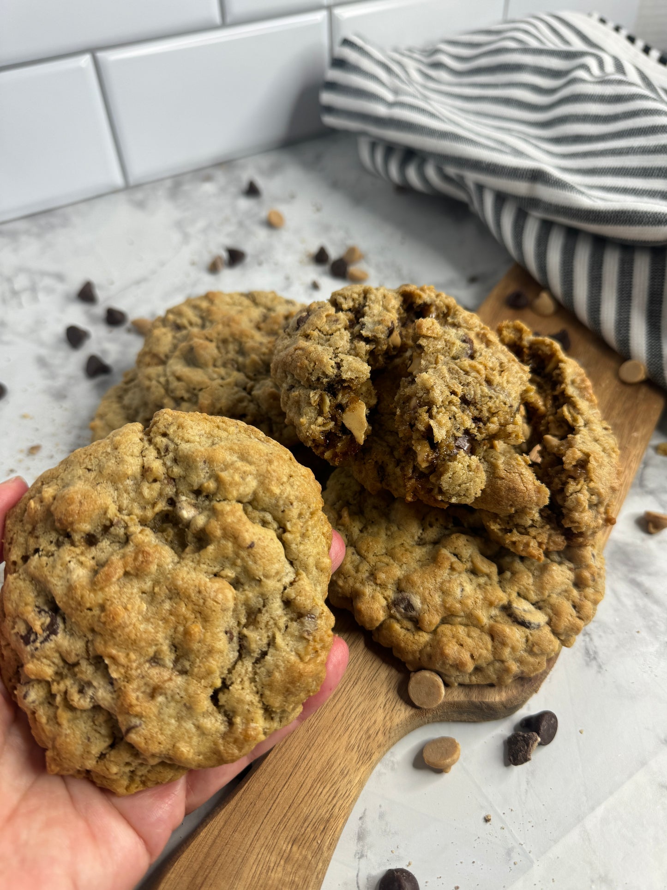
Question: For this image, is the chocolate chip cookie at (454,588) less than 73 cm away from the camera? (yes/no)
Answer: yes

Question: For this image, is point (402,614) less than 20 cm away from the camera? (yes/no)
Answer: no

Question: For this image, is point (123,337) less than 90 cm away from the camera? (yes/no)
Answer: yes

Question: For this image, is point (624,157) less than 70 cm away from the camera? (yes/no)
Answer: yes

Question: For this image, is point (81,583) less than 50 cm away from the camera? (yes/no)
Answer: yes

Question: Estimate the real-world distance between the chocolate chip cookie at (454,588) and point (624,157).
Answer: 228 mm

